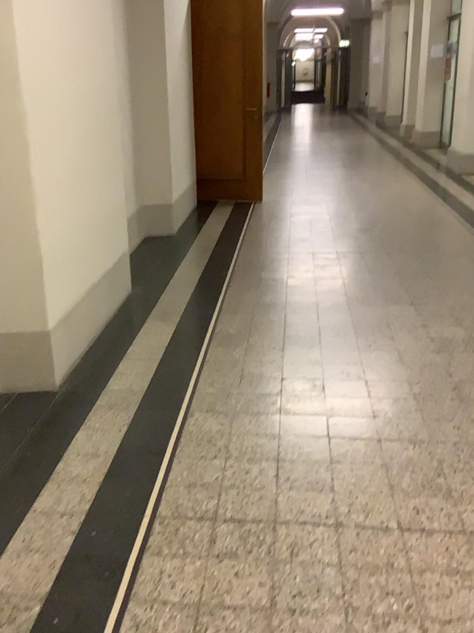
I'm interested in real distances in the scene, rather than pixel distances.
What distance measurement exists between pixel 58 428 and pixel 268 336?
1377 mm

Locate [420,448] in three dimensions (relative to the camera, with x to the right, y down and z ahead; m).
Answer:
(0.73, 0.52, 2.86)

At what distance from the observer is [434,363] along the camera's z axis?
3.66 metres

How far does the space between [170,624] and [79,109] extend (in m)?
2.66

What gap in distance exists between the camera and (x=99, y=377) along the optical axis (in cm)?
353

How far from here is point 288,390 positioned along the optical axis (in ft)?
11.0

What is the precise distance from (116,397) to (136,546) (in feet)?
3.73

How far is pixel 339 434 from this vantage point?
2.96 meters

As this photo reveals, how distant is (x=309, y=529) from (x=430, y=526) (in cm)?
40

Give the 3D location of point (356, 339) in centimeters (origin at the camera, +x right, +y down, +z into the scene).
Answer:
(65, 13, 396)

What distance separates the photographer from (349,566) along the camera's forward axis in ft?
7.08

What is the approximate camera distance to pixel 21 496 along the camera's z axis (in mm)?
2522

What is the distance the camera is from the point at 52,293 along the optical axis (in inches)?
136

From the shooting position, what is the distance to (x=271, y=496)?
2521mm

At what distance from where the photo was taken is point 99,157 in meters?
4.18

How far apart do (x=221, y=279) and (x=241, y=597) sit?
306 cm

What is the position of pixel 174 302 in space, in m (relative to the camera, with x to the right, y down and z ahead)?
(-0.40, -0.08, 4.50)
